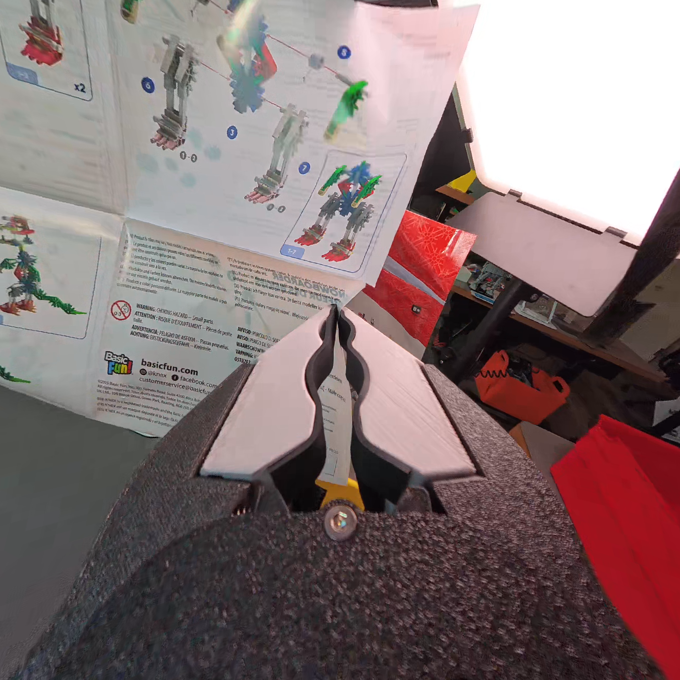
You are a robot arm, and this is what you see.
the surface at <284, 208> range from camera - 16 cm.
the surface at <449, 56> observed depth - 17 cm.
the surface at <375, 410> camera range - 8 cm.
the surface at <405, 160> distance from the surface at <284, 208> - 8 cm.
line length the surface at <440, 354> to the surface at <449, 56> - 214 cm.
